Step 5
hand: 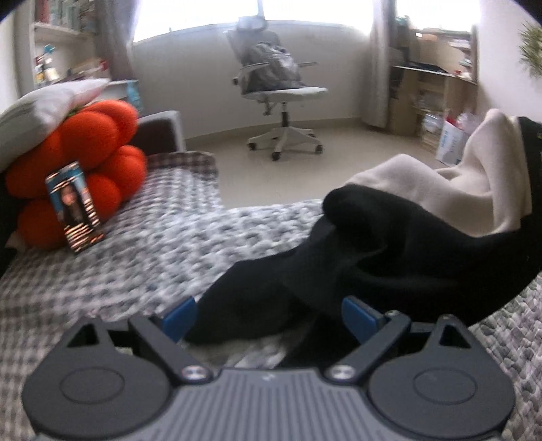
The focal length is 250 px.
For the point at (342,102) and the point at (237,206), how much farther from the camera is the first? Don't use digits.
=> Ninety-five centimetres.
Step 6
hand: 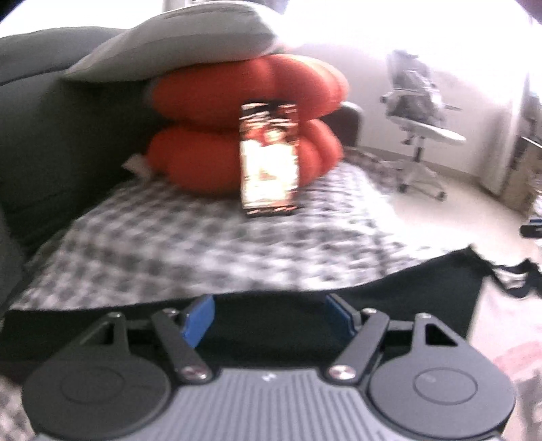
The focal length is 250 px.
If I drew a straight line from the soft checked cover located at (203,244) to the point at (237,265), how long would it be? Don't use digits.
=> Six centimetres.
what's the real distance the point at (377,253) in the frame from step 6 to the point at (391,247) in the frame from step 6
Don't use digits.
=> Two centimetres.
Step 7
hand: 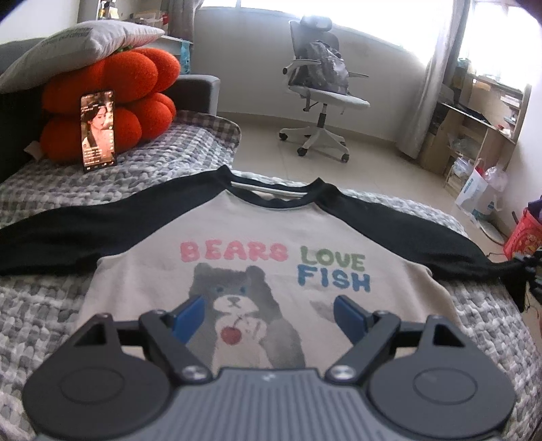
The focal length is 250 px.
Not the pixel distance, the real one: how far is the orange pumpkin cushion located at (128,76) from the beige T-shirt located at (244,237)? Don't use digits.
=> Forty-four centimetres.
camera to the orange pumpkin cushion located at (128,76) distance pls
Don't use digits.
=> Thirty-eight centimetres.
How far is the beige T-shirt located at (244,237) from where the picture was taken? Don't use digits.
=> Twenty-eight centimetres.
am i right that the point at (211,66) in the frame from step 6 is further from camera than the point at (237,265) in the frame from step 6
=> Yes.
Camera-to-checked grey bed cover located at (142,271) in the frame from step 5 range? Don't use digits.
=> Thirty-one centimetres.
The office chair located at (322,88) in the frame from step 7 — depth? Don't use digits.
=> One hundred forty-five centimetres.
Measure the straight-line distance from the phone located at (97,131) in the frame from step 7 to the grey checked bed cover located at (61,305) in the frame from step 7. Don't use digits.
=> Thirty-six centimetres.
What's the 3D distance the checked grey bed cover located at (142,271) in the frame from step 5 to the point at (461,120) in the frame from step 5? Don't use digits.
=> Two hundred two centimetres.
